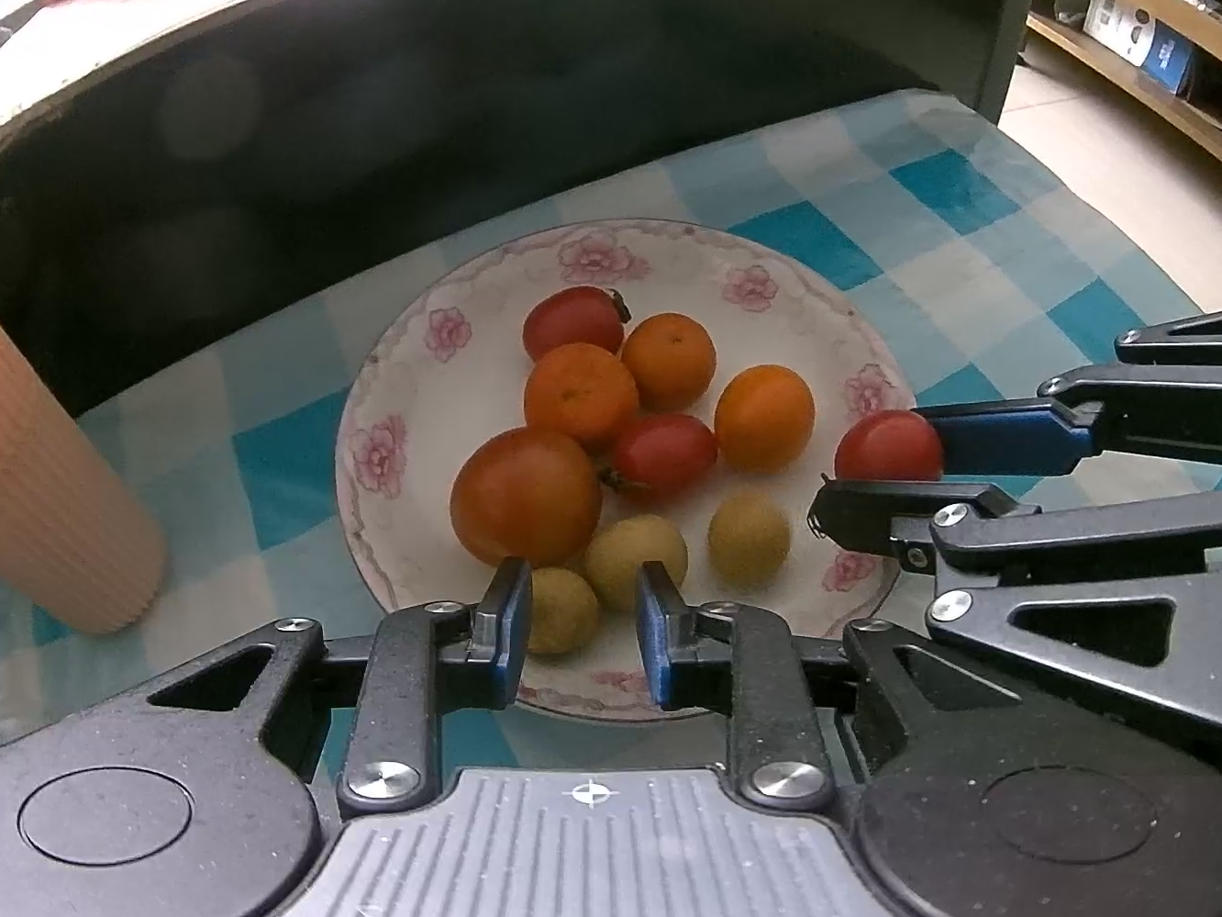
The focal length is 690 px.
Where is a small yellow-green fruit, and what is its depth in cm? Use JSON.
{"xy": [560, 609], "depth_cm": 17.0}
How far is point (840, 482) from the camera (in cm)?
14.8
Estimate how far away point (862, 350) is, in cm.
21.4
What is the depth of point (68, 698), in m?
0.175
